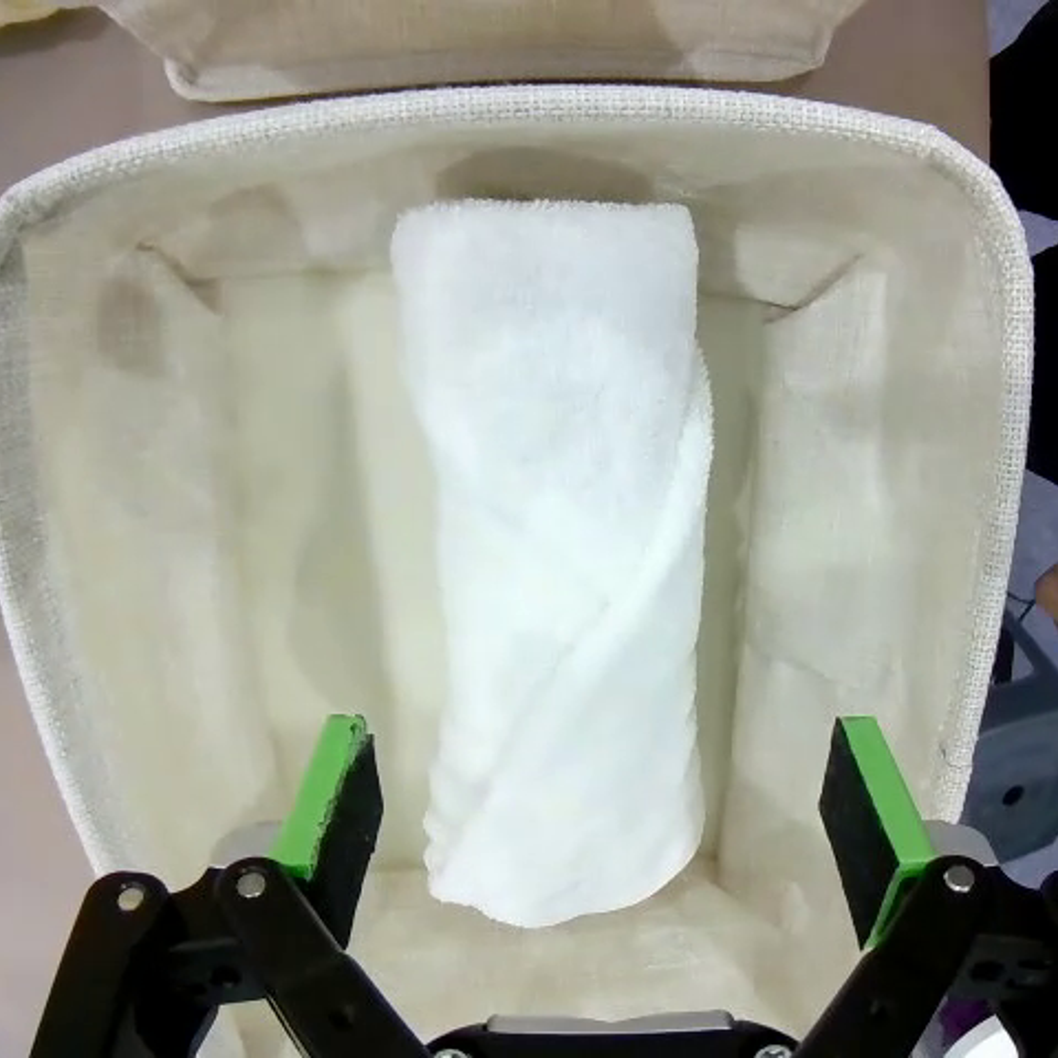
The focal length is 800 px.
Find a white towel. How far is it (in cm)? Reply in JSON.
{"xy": [552, 362], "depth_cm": 17.0}
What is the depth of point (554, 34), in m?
0.208
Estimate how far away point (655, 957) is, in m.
0.265
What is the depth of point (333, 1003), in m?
0.072
